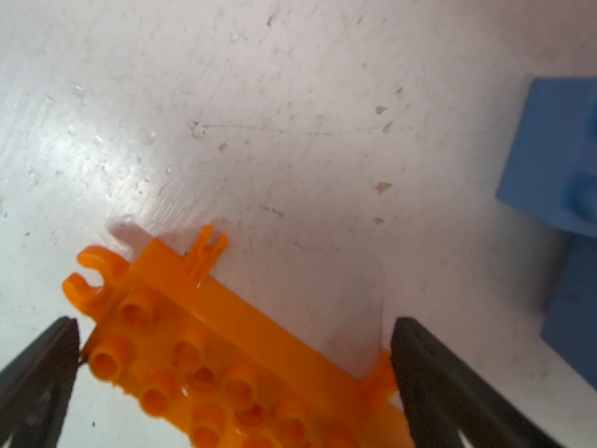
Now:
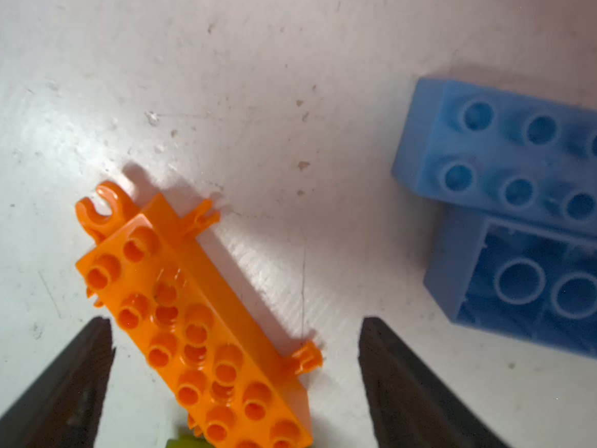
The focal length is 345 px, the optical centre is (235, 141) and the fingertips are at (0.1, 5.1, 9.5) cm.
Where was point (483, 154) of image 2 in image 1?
out of view
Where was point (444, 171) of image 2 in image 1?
out of view
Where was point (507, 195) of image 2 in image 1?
out of view
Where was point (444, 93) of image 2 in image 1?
[593, 95]
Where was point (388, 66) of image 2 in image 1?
[494, 63]
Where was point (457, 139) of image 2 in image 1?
out of view
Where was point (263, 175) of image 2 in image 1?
[333, 199]
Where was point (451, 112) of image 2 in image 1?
out of view
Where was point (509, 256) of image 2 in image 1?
out of view
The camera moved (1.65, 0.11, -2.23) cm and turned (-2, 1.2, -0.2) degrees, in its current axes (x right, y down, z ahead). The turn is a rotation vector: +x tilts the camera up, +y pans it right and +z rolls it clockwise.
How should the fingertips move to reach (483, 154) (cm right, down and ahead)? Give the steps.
Match in image 1: out of view, so can't triangulate
Depth ≈ 10.1 cm
Right of the camera = (x - centre x) × depth / focal length = (483 - 235) × 10.1 / 345 = 7.3 cm
Down from the camera = (y - centre y) × depth / focal length = (154 - 141) × 10.1 / 345 = 0.4 cm
Offset = (right, down, depth) - fingertips = (7.3, 0.4, 10.1) - (0.1, 5.1, 9.5) = (7.2, -4.7, 0.6) cm
Between the fingers? no
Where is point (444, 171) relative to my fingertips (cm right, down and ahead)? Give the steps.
Match in image 1: out of view, so can't triangulate
Depth ≈ 9.8 cm
Right of the camera = (x - centre x) × depth / focal length = (444 - 235) × 9.8 / 345 = 5.9 cm
Down from the camera = (y - centre y) × depth / focal length = (171 - 141) × 9.8 / 345 = 0.9 cm
Offset = (right, down, depth) - fingertips = (5.9, 0.9, 9.8) - (0.1, 5.1, 9.5) = (5.8, -4.2, 0.3) cm
Between the fingers? no
